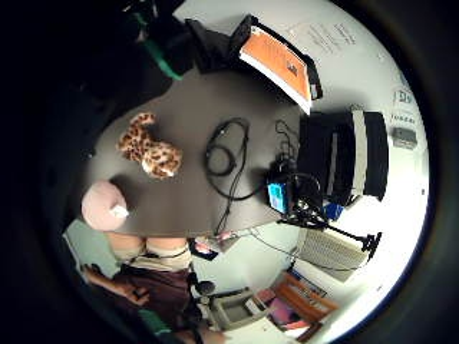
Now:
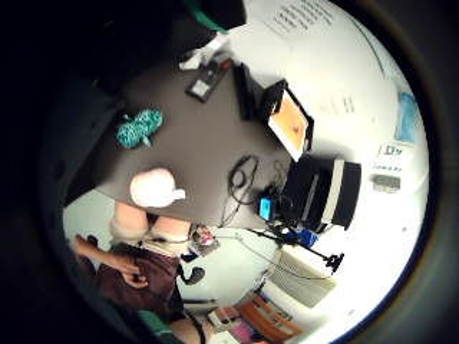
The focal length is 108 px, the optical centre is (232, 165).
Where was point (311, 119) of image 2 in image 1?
[309, 59]
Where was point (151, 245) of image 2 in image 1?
[148, 263]
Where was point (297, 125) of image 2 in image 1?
[293, 65]
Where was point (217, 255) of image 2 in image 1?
[239, 247]
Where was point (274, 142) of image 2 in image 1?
[267, 95]
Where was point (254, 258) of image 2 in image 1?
[281, 240]
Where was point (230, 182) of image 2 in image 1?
[207, 170]
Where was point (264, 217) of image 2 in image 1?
[278, 208]
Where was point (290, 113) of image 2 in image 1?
[276, 50]
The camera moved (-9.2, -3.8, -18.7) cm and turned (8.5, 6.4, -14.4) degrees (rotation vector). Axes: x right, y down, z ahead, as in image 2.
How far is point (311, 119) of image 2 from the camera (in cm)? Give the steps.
Same point in image 1: (309, 59)
Lens distortion: too large to triangulate
Depth by eye ≈ 56.0 cm
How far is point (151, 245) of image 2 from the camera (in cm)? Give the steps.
Same point in image 1: (148, 263)
Lens distortion: too large to triangulate
Depth by eye ≈ 33.2 cm
